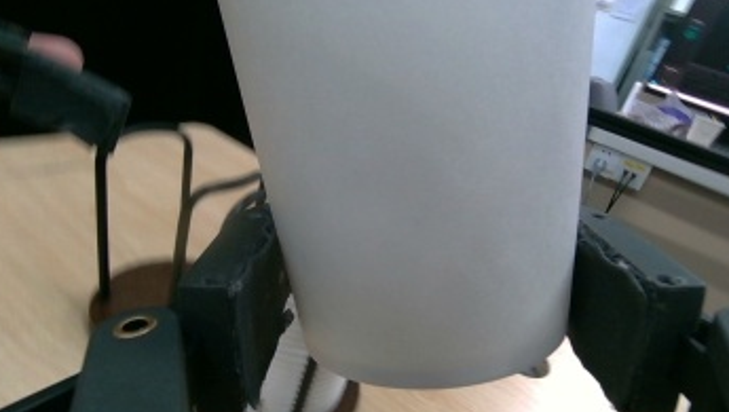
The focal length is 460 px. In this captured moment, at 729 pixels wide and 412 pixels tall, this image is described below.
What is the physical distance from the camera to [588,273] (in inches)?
3.23

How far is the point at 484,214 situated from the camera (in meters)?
0.07

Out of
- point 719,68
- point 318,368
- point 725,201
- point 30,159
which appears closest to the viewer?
point 318,368

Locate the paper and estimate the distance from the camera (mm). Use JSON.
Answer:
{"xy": [417, 182], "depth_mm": 66}

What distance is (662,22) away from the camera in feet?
12.00

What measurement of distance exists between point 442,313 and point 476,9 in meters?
0.04

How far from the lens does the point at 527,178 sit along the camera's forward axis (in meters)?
0.07

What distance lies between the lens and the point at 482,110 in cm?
6.2

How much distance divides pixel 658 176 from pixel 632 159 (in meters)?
0.08

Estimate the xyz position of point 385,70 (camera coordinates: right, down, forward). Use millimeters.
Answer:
(3, -18, 60)

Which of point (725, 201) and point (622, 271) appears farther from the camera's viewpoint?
point (725, 201)

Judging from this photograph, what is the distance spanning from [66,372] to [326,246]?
28.6 centimetres

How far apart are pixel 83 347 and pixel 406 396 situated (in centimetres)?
21.9

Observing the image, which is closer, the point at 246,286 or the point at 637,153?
the point at 246,286

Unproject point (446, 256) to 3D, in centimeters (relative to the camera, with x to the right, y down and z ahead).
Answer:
(1.3, 0.8, 7.0)

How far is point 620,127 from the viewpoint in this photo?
0.97m

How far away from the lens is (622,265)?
0.243 ft

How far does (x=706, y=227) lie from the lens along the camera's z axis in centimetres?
123.6
